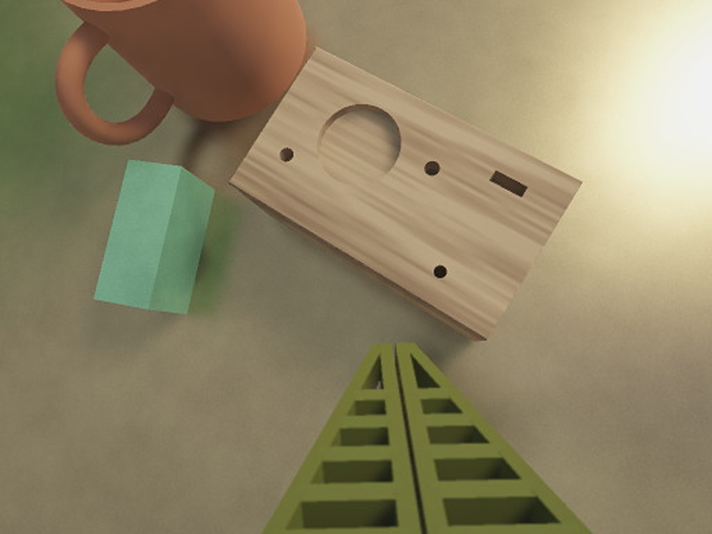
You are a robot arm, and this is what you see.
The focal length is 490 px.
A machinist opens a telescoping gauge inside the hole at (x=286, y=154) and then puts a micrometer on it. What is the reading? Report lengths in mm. around 6 millimetres
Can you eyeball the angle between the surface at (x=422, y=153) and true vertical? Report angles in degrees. around 90 degrees
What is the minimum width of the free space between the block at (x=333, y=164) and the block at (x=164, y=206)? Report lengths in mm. around 31 millimetres
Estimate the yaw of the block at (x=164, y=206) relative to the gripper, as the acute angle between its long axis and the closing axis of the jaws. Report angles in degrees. around 78 degrees
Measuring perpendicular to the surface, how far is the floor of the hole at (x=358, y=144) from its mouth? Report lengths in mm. around 5 millimetres
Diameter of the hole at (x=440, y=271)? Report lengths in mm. around 5 millimetres
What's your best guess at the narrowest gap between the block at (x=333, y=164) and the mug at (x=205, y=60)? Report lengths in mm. around 29 millimetres
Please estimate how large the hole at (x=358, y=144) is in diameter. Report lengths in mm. around 32 millimetres
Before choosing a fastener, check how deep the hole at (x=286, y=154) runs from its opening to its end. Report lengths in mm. around 7 millimetres
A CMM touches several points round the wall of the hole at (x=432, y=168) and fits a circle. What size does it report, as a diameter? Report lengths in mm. around 6 millimetres
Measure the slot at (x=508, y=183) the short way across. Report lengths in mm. around 4 millimetres
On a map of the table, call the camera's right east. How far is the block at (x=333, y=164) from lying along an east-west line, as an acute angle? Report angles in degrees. around 33 degrees
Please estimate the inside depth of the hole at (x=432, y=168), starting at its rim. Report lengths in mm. around 8 millimetres
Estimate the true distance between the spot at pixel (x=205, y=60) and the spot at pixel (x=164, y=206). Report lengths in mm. around 62 millimetres
